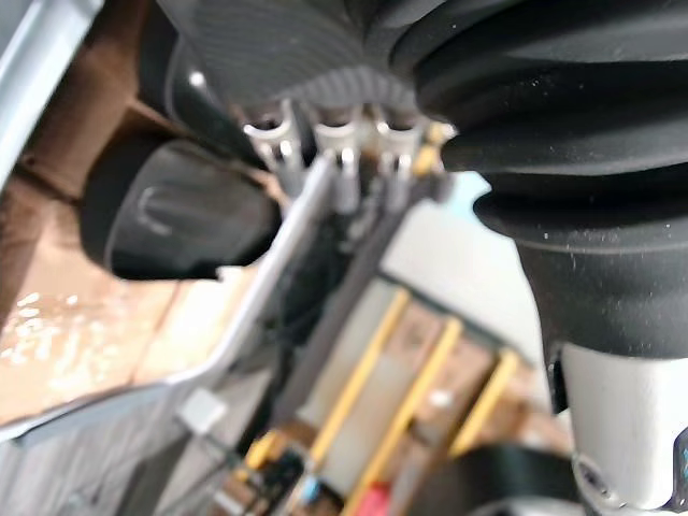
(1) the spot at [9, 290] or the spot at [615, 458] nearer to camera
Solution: The spot at [615, 458]
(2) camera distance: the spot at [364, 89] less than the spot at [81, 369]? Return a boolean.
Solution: True
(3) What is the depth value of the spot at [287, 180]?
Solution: Approx. 16.7 centimeters
